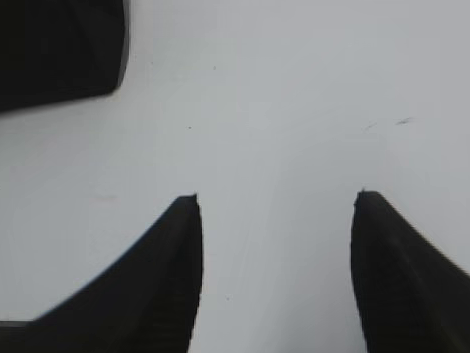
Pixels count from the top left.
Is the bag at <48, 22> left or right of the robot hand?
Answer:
left
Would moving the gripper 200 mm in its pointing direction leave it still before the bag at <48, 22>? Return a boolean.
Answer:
true
